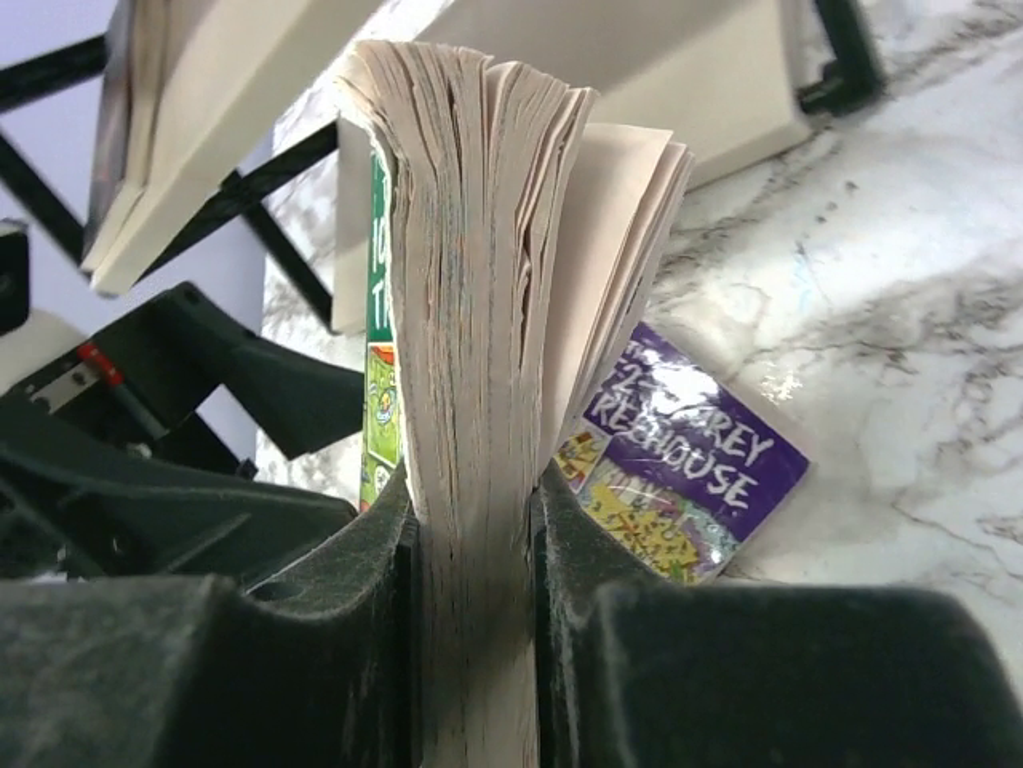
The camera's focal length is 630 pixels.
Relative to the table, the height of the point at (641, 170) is 21.8 cm.
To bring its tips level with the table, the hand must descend 21.6 cm.
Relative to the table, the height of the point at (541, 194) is 24.0 cm.
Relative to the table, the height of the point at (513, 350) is 24.1 cm.
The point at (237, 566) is 23.1 cm above the table.
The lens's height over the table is 31.5 cm.
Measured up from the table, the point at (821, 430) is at 0.0 cm.
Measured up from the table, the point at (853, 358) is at 0.0 cm.
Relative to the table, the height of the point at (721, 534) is 2.7 cm.
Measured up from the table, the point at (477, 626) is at 24.0 cm.
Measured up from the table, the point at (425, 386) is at 25.4 cm.
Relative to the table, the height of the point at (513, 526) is 23.3 cm.
